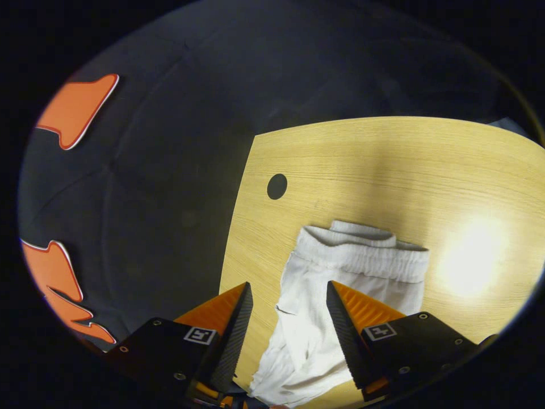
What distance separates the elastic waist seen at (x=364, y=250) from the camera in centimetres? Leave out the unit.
20.0

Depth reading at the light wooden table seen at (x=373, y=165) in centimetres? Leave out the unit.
22.8

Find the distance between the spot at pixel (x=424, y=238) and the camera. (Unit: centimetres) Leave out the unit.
15.7

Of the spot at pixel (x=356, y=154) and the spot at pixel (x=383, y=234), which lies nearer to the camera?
spot at pixel (x=383, y=234)

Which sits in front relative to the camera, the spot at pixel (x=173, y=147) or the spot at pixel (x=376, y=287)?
spot at pixel (x=376, y=287)

